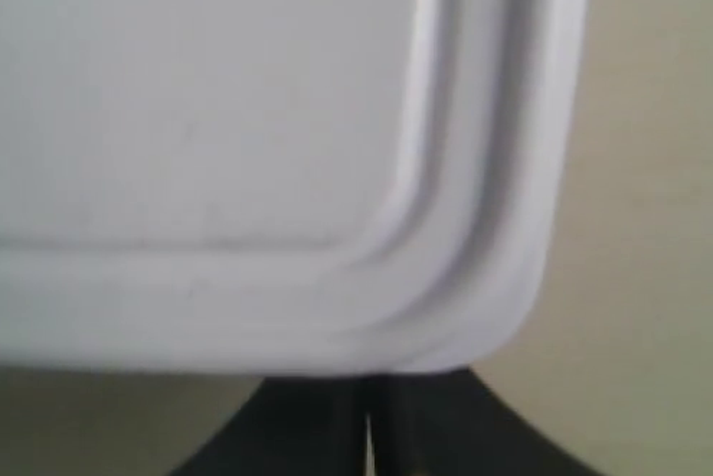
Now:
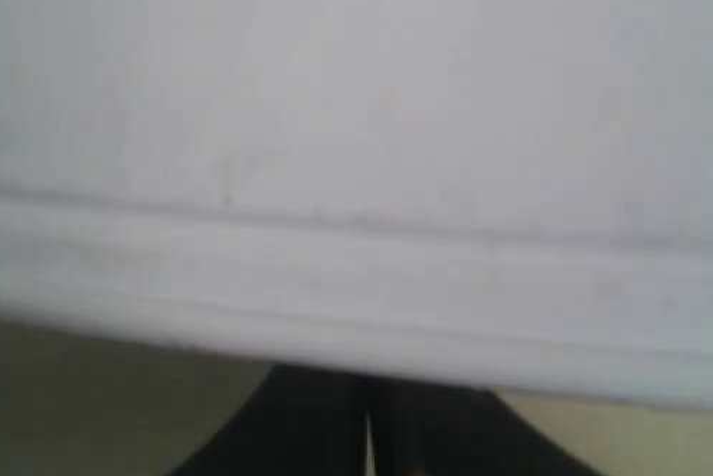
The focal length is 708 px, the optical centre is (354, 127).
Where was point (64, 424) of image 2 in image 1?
out of view
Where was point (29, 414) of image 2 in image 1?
out of view
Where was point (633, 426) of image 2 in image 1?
out of view
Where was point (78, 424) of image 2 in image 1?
out of view
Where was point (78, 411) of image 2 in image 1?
out of view
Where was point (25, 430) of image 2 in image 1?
out of view
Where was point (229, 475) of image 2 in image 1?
on the gripper
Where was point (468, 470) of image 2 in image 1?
on the gripper
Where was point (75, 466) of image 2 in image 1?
out of view
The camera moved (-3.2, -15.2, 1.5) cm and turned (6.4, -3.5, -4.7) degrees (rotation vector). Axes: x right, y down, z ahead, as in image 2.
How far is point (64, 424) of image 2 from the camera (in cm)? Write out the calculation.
Match in image 1: out of view, so can't triangulate
Depth by eye ~ 16.8 cm
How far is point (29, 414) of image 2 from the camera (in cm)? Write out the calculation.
Match in image 1: out of view, so can't triangulate
Depth by eye ~ 17.0 cm
